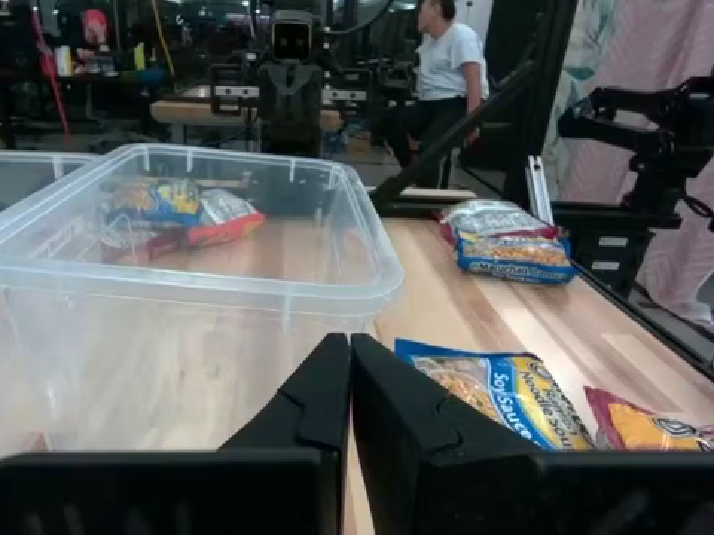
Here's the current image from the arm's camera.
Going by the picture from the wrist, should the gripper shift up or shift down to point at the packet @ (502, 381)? I'd say down.
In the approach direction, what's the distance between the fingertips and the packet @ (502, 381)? About 18.3 cm, forward only.
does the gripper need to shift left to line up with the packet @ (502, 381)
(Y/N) N
